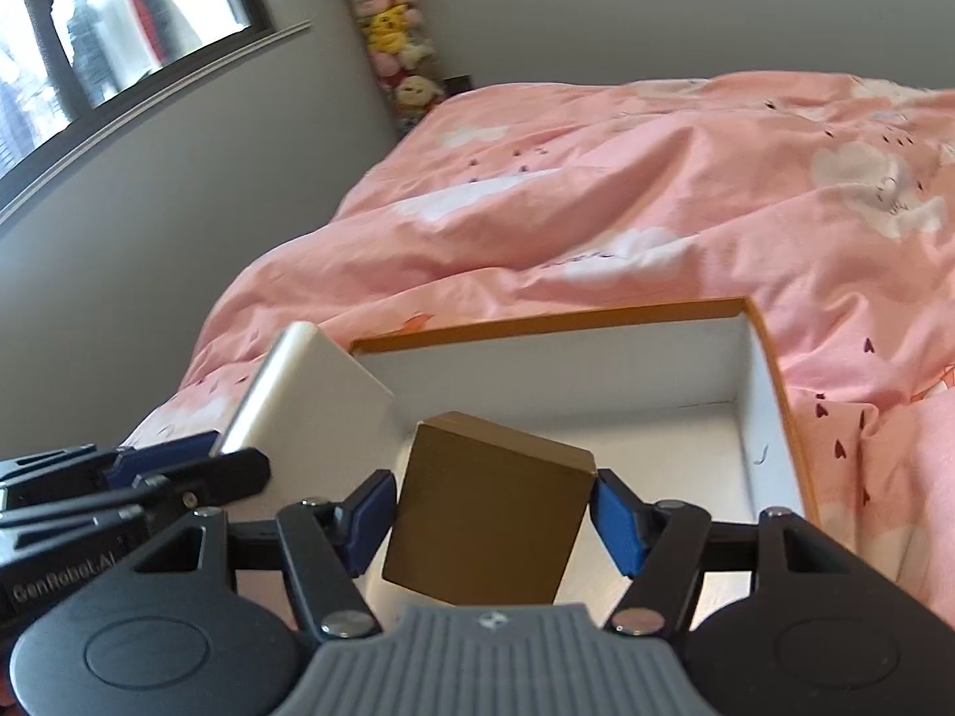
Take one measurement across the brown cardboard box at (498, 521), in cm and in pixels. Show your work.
Physical span ≈ 4.9 cm
Endpoints: (401, 492), (574, 544)
Span in pixels = √((574 − 401)² + (544 − 492)²) = 181 px
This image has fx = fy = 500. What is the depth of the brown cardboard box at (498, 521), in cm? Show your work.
Depth = focal length × physical span / span in pixels = 500 × 4.9 / 181 = 13.5 cm
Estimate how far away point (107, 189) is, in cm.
93.0
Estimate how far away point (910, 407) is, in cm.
27.1
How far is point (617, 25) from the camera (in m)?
1.42
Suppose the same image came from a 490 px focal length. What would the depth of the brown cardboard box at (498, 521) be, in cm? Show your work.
Depth = focal length × physical span / span in pixels = 490 × 4.9 / 181 = 13.3 cm
